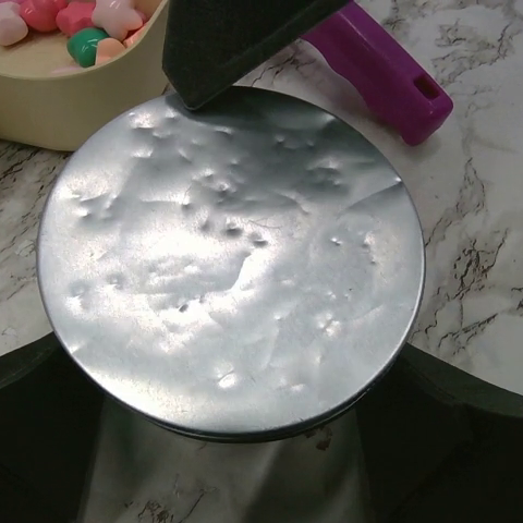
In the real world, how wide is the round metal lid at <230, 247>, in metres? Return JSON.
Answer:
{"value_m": 0.082}
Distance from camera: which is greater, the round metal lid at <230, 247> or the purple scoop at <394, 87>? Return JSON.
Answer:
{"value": "purple scoop"}
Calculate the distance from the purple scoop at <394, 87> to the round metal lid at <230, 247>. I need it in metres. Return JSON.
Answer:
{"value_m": 0.143}
